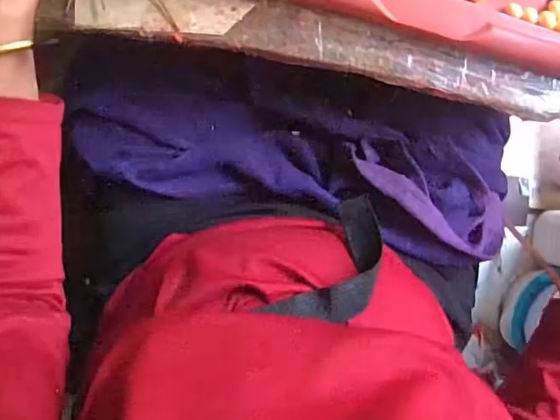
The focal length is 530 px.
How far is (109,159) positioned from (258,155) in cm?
13.0

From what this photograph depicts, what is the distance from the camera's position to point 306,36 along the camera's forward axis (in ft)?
1.171

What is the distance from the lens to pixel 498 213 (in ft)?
1.476

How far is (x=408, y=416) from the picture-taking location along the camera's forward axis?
0.249 meters

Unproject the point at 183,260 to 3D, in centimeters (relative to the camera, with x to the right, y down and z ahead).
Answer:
(-6.6, 3.5, 36.2)

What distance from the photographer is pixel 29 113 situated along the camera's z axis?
0.287 meters

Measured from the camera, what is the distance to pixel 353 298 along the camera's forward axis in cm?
32.6

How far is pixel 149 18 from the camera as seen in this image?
0.354m

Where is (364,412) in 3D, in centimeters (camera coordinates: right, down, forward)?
(4.3, 9.7, 24.1)

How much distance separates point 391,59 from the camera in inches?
14.21

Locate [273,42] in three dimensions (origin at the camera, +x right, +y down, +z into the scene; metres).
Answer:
(-0.002, -0.117, 0.358)

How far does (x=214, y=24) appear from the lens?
1.166 ft

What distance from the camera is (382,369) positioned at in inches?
10.45
